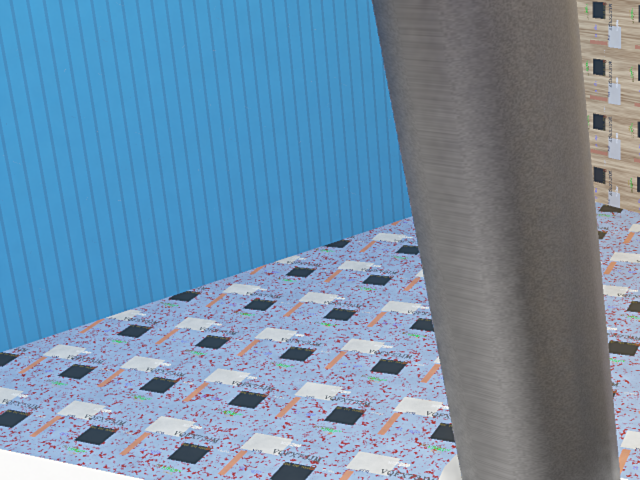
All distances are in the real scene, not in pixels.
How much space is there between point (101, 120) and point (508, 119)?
2923mm

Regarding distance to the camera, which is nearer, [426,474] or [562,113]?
[562,113]

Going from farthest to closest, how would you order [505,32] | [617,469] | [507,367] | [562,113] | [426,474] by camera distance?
1. [426,474]
2. [617,469]
3. [507,367]
4. [562,113]
5. [505,32]

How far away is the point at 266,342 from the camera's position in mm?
3057

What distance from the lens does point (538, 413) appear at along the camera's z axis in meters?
0.397

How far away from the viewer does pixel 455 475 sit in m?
0.477

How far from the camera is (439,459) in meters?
2.416

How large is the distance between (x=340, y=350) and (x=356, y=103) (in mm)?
1032

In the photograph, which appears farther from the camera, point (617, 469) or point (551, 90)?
point (617, 469)

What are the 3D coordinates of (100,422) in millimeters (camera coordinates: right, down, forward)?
(-532, 442, 2709)

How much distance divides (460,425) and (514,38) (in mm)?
160

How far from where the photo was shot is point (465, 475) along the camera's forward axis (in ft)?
1.441

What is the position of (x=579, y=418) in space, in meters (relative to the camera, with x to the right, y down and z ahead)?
(0.093, 0.064, 0.403)

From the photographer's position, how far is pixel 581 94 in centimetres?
35.8

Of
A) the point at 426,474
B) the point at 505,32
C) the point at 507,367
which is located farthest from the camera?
the point at 426,474

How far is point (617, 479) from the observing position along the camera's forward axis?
0.441m

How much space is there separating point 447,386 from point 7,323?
9.457 ft

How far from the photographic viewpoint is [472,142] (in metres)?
0.344

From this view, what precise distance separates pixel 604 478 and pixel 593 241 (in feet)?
0.332

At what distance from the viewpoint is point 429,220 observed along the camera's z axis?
1.221 feet

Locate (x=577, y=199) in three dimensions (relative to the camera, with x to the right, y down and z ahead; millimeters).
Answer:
(84, -13, 365)

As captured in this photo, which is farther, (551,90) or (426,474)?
(426,474)

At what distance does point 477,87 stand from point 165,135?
3016mm
